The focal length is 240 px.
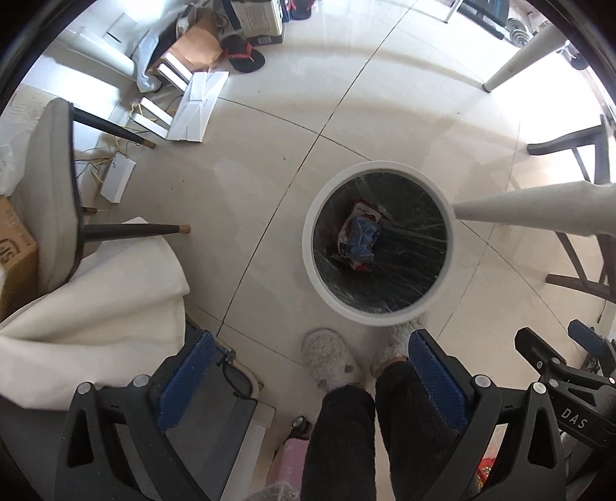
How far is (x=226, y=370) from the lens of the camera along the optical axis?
64.7cm

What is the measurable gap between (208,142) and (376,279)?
643 millimetres

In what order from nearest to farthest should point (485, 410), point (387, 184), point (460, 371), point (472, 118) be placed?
point (485, 410) → point (460, 371) → point (387, 184) → point (472, 118)

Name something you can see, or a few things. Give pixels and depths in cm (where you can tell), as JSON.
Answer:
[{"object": "blue wrapper", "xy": [363, 237], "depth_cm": 54.3}, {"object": "white cloth", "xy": [96, 301]}, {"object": "round white trash bin", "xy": [308, 246], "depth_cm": 38.2}]

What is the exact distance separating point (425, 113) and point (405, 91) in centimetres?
10.0

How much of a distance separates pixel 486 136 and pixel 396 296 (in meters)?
0.70

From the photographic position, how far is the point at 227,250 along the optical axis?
0.68m

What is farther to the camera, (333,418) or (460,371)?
(333,418)

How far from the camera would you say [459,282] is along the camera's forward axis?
0.65m

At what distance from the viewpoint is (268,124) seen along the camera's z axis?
2.027ft

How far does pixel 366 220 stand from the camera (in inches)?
21.10

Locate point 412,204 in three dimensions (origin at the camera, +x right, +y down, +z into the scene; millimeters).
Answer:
(199, -109, 421)

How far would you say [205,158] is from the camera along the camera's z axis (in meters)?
0.64

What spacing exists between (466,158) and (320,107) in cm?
50.0

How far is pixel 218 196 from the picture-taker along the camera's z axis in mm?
654

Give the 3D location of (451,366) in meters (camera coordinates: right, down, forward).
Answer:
(0.055, 0.042, 0.074)

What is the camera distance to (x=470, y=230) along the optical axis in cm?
62.7

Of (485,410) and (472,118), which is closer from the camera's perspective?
(485,410)
